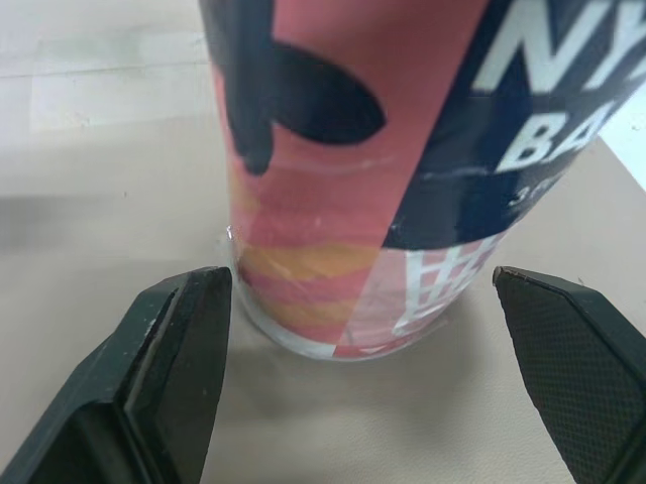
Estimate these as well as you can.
What's the depth to pixel x=305, y=436?
=> The depth is 3.5 inches.
Estimate the distance between the camera and pixel x=398, y=356.
=> 4.1 inches, roughly.
Say the depth of pixel x=56, y=175.
=> 5.1 inches, roughly.
How far do you reckon pixel x=215, y=408 is from pixel x=398, y=356?
=> approx 1.9 inches
Camera distance of pixel x=165, y=223?
=> Roughly 4.8 inches from the viewpoint.
depth of pixel x=215, y=408
=> It's 3.0 inches away.
What depth does the camera see pixel x=444, y=248 at?
=> 2.6 inches or so.
